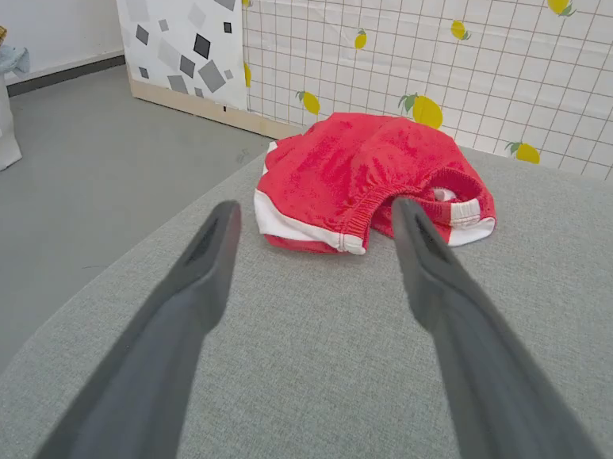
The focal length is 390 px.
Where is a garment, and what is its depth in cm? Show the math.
Location: (366, 175)
Endpoints: (258, 183), (484, 183)
Apparent size = 484 - 258 = 226 px
Physical size ≈ 19.0 cm
Depth = focal length * physical size / apparent size = 390 * 19.0 / 226 = 32.8 cm
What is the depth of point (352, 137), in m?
0.36
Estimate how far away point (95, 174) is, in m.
1.10
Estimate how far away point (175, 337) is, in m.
0.07
